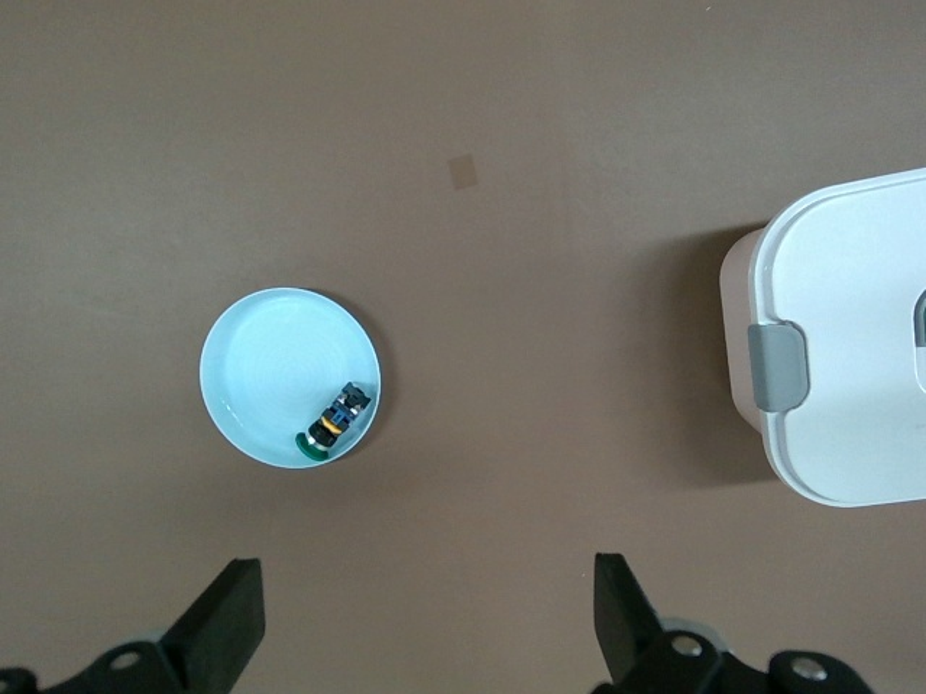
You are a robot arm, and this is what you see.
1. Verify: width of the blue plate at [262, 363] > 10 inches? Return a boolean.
False
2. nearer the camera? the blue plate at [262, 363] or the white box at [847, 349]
white box
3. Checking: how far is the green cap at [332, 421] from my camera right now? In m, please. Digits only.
0.544
